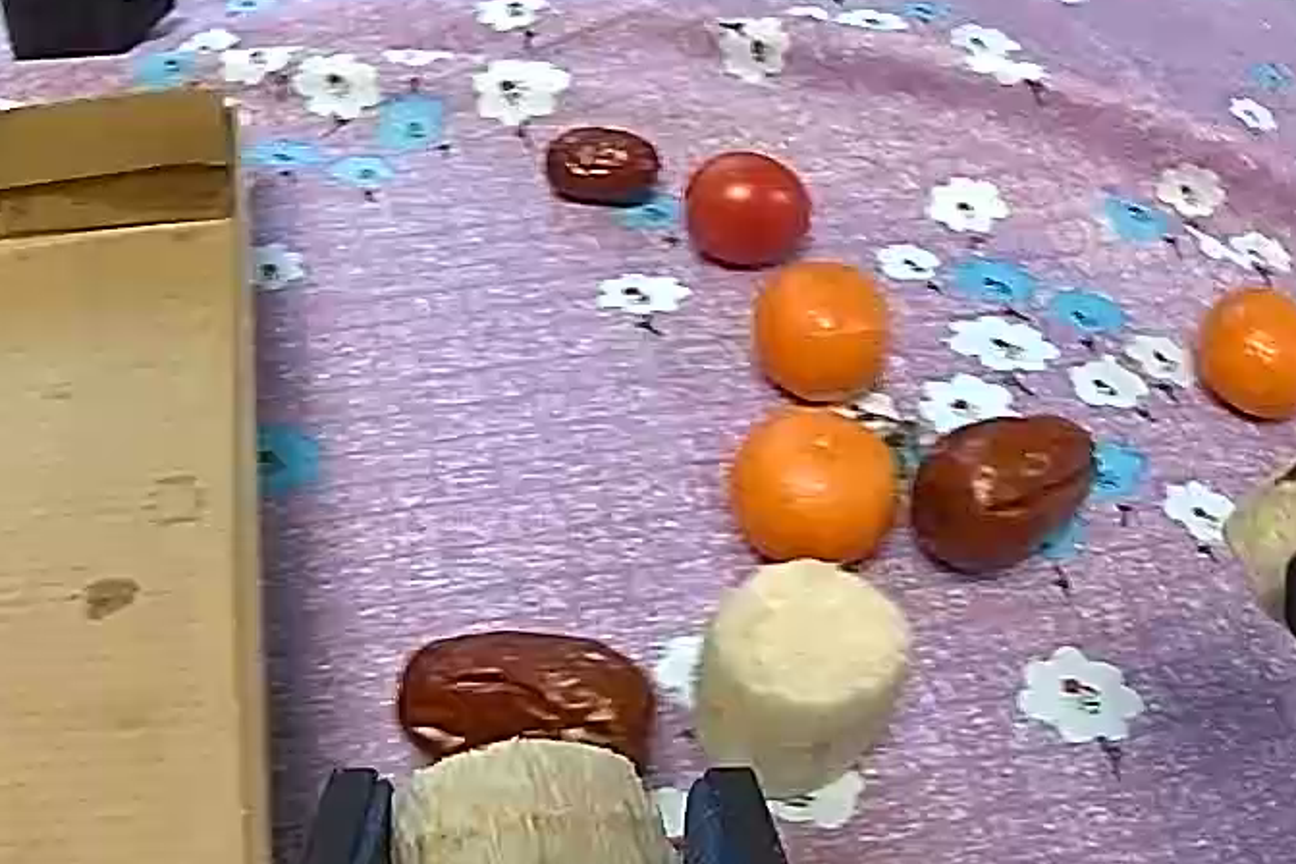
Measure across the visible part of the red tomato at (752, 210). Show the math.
Real size ≈ 3.2 cm
Edge pixels: (685, 210), (809, 210)
Size in the image = 809 - 685 = 124 px
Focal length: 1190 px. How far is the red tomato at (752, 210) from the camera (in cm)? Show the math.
Distance from the camera = focal length * real size / size in the image = 1190 * 3.2 / 124 = 30.7 cm
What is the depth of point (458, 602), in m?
0.230
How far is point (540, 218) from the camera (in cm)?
31.8
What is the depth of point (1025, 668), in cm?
21.5
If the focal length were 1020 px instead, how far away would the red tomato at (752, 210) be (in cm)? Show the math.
Distance from the camera = focal length * real size / size in the image = 1020 * 3.2 / 124 = 26.3 cm
